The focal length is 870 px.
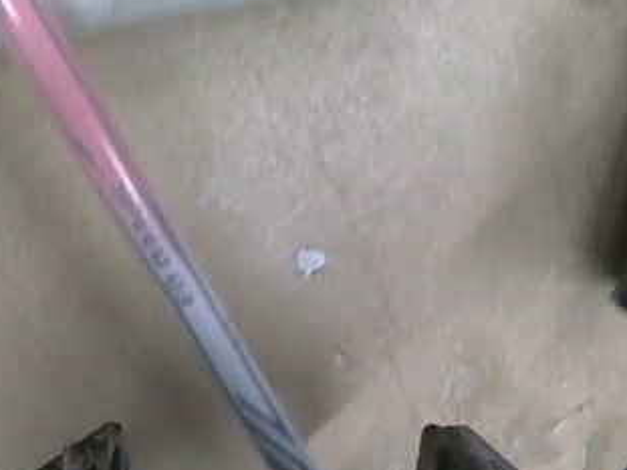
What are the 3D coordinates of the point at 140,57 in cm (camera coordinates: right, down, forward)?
(-2.7, -2.8, 14.1)

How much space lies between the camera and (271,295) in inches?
6.22

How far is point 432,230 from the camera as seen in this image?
16.8cm

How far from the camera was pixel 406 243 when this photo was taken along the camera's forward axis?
166mm

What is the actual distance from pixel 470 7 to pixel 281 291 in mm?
62

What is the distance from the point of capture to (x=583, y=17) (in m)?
0.170

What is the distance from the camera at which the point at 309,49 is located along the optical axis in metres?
0.151

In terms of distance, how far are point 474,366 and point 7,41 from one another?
0.112 m

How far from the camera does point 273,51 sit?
0.149 m

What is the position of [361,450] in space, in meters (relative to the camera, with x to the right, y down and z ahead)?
(0.010, 0.044, 0.173)

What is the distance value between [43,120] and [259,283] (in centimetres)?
4.6

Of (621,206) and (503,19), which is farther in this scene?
(621,206)

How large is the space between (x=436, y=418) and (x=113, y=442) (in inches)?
2.86

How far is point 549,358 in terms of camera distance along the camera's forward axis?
0.186 meters

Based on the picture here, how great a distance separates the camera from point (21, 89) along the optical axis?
0.135 meters

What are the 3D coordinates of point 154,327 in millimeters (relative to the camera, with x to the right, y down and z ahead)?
(-28, 16, 151)

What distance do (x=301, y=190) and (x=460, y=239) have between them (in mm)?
36

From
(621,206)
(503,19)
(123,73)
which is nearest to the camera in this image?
(123,73)

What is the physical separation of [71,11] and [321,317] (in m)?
0.073

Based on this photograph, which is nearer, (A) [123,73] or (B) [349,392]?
(A) [123,73]

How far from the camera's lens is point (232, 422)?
0.161m

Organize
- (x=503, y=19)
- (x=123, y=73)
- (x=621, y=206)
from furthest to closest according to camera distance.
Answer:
1. (x=621, y=206)
2. (x=503, y=19)
3. (x=123, y=73)
